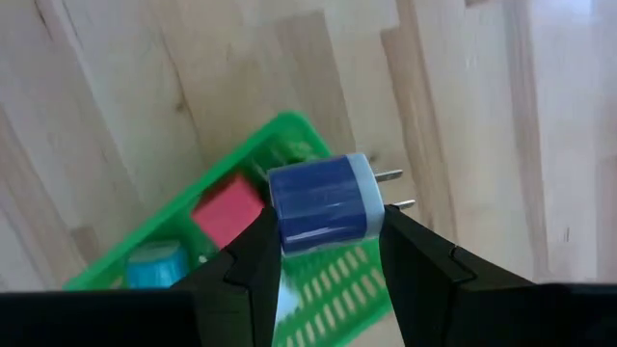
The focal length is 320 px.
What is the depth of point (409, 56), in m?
0.191
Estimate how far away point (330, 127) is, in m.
0.193
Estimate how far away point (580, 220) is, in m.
0.240
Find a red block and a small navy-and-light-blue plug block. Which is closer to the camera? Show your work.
Red block: pixel (228, 214), depth ≈ 16.0 cm
Small navy-and-light-blue plug block: pixel (324, 203), depth ≈ 10.0 cm
Compare the depths: 10.0 < 16.0
Closer to the camera: small navy-and-light-blue plug block
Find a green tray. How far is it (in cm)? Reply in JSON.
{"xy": [328, 288], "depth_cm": 18.9}
